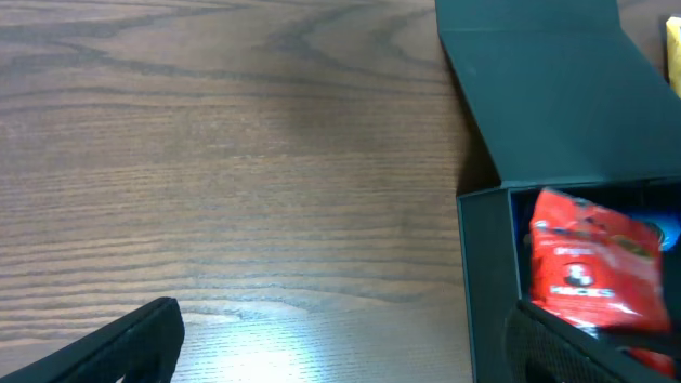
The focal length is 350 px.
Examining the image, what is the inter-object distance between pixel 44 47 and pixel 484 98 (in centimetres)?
39.3

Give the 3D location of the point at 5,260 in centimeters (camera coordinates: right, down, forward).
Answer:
(-28.0, 5.8, 29.1)

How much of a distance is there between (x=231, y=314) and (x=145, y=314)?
0.799 ft

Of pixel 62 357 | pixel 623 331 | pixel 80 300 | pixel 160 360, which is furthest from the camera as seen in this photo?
pixel 80 300

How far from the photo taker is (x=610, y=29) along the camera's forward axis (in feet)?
1.228

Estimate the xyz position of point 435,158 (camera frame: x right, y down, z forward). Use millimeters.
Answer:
(92, -32, 340)

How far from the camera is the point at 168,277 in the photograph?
0.303 m

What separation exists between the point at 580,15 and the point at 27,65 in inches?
21.35

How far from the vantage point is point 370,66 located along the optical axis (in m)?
0.342

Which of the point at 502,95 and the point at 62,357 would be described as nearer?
the point at 62,357

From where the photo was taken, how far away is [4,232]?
0.960 feet

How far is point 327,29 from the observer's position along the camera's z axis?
34.1cm

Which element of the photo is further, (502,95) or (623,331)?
(502,95)

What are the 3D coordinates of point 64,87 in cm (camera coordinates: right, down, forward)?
(-24.5, -9.3, 30.9)

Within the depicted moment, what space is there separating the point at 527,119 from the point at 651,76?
6.34 inches

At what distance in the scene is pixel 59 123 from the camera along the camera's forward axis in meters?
0.306

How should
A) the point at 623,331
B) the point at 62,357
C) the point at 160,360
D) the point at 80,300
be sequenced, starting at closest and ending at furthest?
the point at 62,357
the point at 160,360
the point at 623,331
the point at 80,300

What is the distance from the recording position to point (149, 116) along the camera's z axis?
0.315 metres

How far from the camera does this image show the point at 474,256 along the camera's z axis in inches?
12.18

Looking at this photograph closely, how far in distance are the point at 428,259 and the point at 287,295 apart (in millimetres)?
134

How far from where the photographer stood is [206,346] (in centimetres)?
30.1

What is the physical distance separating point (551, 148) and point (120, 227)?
36.9cm
